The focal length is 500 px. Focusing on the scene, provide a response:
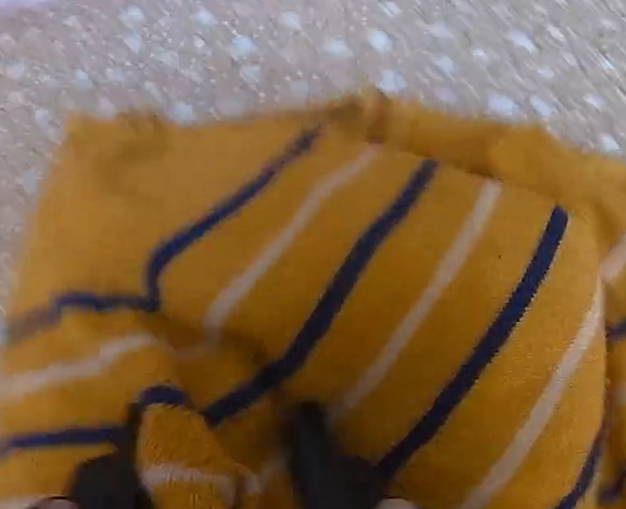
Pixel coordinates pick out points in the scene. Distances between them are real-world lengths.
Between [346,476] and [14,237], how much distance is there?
0.705ft

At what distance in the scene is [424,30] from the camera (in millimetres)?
281

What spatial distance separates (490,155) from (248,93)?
5.35 inches

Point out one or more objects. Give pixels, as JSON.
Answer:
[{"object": "striped garment", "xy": [391, 299]}]

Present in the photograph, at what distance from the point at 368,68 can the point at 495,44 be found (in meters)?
0.085

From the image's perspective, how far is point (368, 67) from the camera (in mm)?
263

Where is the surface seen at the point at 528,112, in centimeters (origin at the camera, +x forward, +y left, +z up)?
(23.3, -11.4, 7.3)

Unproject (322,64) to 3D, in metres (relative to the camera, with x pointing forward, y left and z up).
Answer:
(0.269, -0.008, 0.108)

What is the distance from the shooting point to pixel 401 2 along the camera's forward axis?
30.4cm

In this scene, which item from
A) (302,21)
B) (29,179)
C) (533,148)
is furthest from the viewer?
(302,21)

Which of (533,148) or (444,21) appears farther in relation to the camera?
(444,21)

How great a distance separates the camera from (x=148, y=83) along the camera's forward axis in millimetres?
281

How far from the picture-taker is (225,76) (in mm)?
274

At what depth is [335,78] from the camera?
261 millimetres

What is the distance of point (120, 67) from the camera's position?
295mm

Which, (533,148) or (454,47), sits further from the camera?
(454,47)

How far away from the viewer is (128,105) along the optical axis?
0.270 m

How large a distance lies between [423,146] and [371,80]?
7.7 centimetres
